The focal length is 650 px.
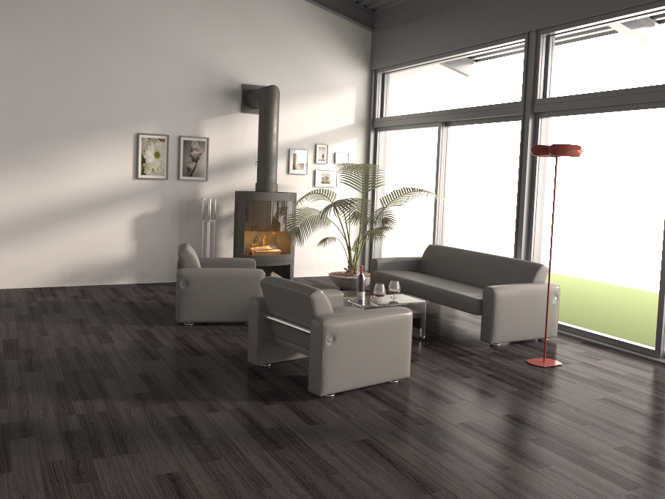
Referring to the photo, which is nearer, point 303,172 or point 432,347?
point 432,347

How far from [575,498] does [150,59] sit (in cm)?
699

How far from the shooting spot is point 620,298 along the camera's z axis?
28.8ft

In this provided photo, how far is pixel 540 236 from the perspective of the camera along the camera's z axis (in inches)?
278

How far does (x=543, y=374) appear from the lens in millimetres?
5139

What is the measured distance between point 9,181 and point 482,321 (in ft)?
18.2

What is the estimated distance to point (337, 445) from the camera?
3.61 meters

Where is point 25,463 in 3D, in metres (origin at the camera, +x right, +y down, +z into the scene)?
(-1.51, 1.05, 3.22)

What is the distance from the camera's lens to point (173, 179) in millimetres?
8396

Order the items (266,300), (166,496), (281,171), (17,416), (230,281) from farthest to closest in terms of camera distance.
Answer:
(281,171)
(230,281)
(266,300)
(17,416)
(166,496)

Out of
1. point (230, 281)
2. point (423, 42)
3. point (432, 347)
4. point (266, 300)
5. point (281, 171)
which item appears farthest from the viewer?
point (281, 171)

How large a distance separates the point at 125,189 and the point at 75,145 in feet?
2.62

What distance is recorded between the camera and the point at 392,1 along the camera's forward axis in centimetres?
896

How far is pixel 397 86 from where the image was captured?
983 cm

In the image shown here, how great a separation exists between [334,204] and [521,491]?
5.09 metres

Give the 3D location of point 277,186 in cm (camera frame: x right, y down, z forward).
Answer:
(-77, -89, 910)

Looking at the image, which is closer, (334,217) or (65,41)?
(65,41)

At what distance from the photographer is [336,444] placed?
3.62 metres

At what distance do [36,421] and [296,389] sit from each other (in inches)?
64.5

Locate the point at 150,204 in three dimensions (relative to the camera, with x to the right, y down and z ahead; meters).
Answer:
(-2.34, -0.58, 8.29)

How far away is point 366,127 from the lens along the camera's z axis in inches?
380

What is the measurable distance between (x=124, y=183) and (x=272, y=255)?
208cm
